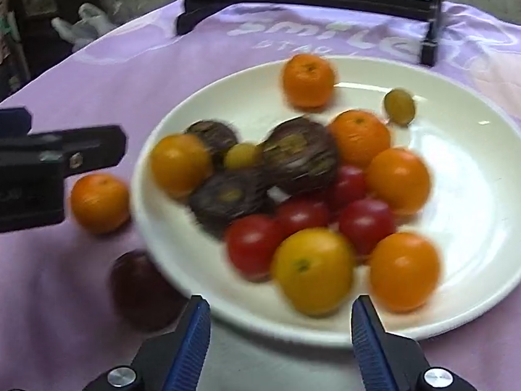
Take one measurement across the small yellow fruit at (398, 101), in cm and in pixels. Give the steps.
Physical size ≈ 2.9 cm
Opposite edges: (392, 89), (409, 124)
Apparent size = √((409 − 392)² + (124 − 89)²) = 39 px
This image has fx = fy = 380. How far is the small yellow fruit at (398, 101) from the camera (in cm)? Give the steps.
Depth = focal length × physical size / apparent size = 380 × 2.9 / 39 = 28.3 cm
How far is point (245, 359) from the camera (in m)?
0.170
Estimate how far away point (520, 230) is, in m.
0.182
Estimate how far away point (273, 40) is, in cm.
41.0
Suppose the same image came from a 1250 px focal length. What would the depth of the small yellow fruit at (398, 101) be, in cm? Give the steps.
Depth = focal length × physical size / apparent size = 1250 × 2.9 / 39 = 92.9 cm
